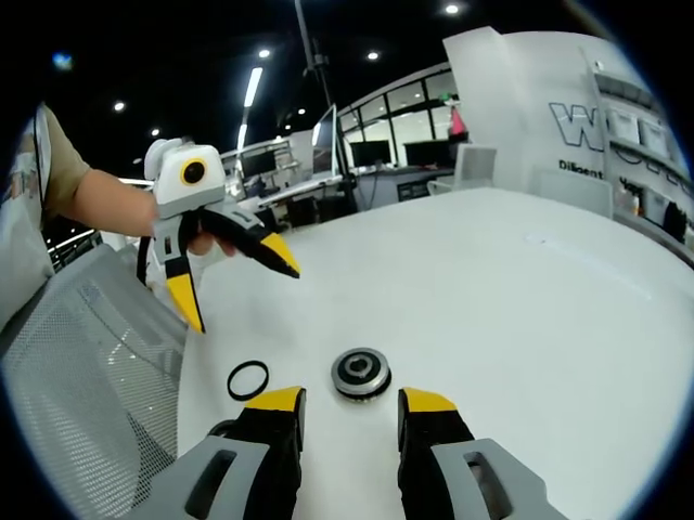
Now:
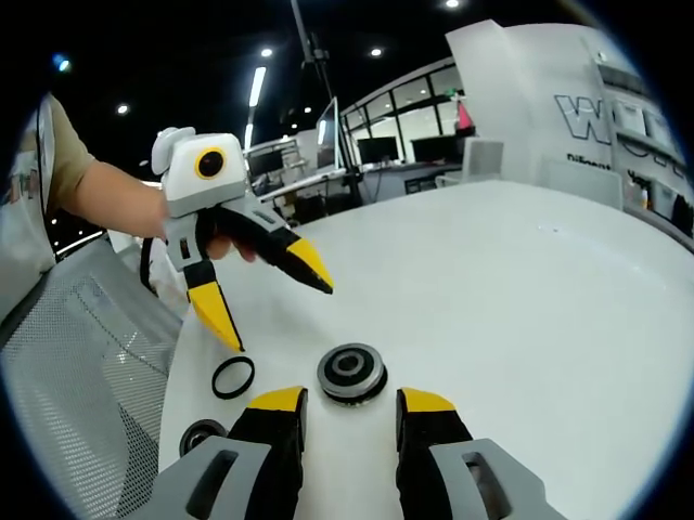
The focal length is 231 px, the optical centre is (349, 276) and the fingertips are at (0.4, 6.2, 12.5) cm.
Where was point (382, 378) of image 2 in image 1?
[387, 379]
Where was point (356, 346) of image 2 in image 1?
[365, 350]
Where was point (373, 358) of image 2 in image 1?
[380, 361]
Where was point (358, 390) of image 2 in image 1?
[367, 389]
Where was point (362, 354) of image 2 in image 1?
[370, 358]
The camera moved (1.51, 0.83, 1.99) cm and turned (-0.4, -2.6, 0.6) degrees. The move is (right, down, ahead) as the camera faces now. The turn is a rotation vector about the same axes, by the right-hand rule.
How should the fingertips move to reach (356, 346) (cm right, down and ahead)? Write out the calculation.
Same point in image 1: (365, 350)
Lens distortion: small
Corrected for the turn = (365, 350) rotated by (0.4, 2.6, -0.6) degrees = (376, 348)
Parallax in x = 376 − 356 = 20 px
Pixels from centre = 376 − 349 = 27 px
Depth = (focal length × move right − pixels from centre × move ahead) ÷ parallax = (231 × 1.51 − 27 × 1.99) ÷ 20 = (348.81 − 53.73) ÷ 20 = 295.08 ÷ 20 = 14.8 cm
Right of the camera = (x − centre x) × depth ÷ focal length = (356 − 349) × 14.8 ÷ 231 = 0.4 cm
Down from the camera = (y − centre y) × depth ÷ focal length = (346 − 276) × 14.8 ÷ 231 = 4.5 cm
Offset = (right, down, depth) − fingertips = (0.4, 4.5, 14.8) − (0.4, 6.2, 12.5) = (0.0, -1.7, 2.3) cm
Between the fingers? no
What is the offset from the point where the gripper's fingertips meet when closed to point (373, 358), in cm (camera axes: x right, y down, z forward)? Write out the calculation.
Same point in image 1: (380, 361)
Lens distortion: small
Corrected for the turn = (380, 361) rotated by (0.4, 2.6, -0.6) degrees = (392, 359)
Parallax in x = 392 − 373 = 19 px
Pixels from centre = 392 − 349 = 43 px
Depth = (focal length × move right − pixels from centre × move ahead) ÷ parallax = (231 × 1.51 − 43 × 1.99) ÷ 19 = (348.81 − 85.57) ÷ 19 = 263.24 ÷ 19 = 13.9 cm
Right of the camera ≈ 1.5 cm
Down from the camera ≈ 5.1 cm
Offset = (right, down, depth) − fingertips = (1.5, 5.1, 13.9) − (0.4, 6.2, 12.5) = (1.1, -1.1, 1.4) cm
Between the fingers? maybe
